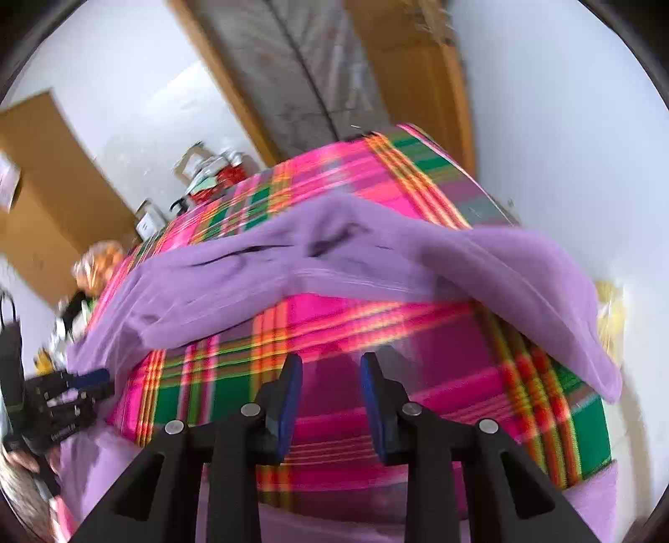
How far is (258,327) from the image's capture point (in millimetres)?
168

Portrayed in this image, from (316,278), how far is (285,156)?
1.699 m

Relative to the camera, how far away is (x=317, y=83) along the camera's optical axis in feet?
3.983

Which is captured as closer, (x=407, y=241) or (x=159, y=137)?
(x=407, y=241)

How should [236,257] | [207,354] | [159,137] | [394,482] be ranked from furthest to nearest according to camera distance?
[159,137]
[236,257]
[207,354]
[394,482]

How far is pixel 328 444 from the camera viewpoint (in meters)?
0.106

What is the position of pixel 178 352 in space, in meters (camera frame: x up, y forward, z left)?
(-0.050, 0.188, 0.131)

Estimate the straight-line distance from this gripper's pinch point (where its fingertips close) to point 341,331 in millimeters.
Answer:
21

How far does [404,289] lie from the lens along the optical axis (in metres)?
0.141

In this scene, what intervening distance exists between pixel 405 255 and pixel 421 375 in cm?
7.3

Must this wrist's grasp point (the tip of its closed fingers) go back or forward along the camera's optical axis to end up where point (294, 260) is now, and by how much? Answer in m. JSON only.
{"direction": "forward", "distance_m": 0.057}

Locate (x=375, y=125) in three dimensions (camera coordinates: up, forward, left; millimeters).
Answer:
(1150, 1472, -301)

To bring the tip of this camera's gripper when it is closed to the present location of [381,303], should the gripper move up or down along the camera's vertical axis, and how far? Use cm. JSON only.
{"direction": "up", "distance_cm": 3.1}

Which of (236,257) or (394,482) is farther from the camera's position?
(236,257)

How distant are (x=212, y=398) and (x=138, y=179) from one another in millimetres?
1734

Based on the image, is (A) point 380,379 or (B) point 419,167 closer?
(A) point 380,379

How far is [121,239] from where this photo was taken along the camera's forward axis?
115.4cm

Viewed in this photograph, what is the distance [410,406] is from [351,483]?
51 mm

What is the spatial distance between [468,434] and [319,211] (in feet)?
0.554

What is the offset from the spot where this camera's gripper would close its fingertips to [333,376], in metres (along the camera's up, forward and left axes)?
(-0.006, -0.002, 0.000)

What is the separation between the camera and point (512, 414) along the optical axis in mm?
82

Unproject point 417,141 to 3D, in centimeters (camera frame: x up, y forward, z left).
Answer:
(18.1, 25.5, -10.2)

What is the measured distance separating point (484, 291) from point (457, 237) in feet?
0.107

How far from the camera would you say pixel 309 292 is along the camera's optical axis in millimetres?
170

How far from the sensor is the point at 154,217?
1306 mm

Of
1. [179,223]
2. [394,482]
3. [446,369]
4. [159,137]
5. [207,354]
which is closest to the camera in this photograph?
[394,482]

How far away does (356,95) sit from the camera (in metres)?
1.298
